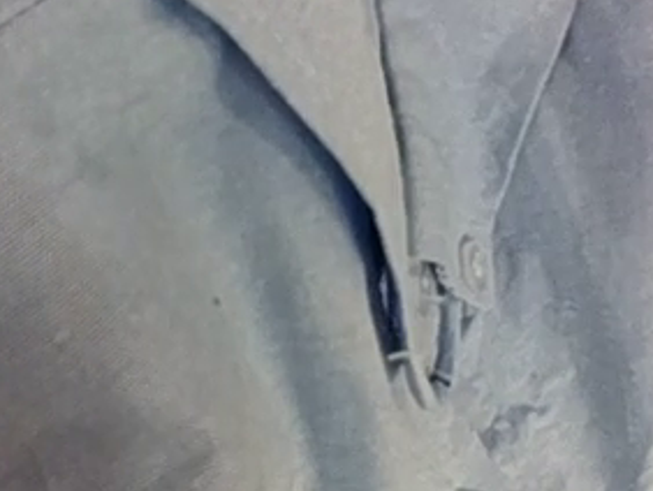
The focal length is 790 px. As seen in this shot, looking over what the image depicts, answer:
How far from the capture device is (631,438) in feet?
0.585

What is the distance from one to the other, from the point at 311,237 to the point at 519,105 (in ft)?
0.184

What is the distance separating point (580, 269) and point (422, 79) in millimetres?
56

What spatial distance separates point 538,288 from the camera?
17.1 centimetres

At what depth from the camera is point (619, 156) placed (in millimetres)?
166

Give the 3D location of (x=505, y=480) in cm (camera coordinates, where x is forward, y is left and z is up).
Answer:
(17.1, -4.1, -5.3)

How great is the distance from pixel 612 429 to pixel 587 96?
3.07 inches

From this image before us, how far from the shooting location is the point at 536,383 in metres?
0.172

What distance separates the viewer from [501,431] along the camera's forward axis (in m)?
0.169

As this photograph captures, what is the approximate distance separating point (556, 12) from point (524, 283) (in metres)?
0.059

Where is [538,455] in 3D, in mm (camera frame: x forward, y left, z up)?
(174, -49, -48)

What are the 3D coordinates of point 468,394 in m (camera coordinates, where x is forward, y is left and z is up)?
(0.165, -0.031, -0.032)

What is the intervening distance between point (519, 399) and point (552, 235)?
0.037 m

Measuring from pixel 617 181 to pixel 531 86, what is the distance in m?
0.029

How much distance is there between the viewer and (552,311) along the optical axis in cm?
17.2

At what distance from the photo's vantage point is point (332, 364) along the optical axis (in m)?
0.142

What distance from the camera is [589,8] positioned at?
0.163 m

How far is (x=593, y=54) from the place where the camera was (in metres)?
0.163
